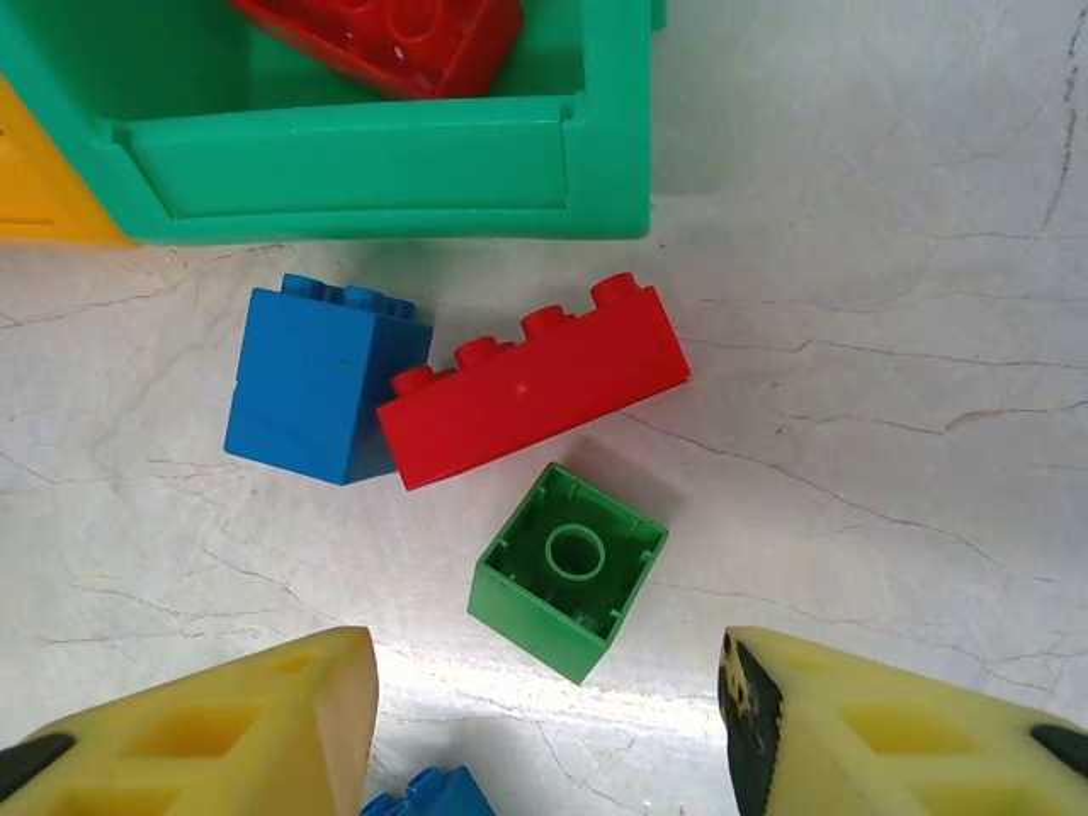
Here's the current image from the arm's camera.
If the gripper were directly over the blue brick at x=323, y=347 but should be over the green brick at x=565, y=568, which way should it shift to correct the error, left or right?
Options: left | right
Answer:
right
To slide the blue brick at x=323, y=347 toward the green brick at x=565, y=568, which way should I push it, left or right, from the camera's view?
Options: right | left
Answer:
right
If this photo were printed on thin paper and viewed from the front, which side would the smooth green container at x=209, y=135 be on, right or left?
Options: right | left
Answer:
left
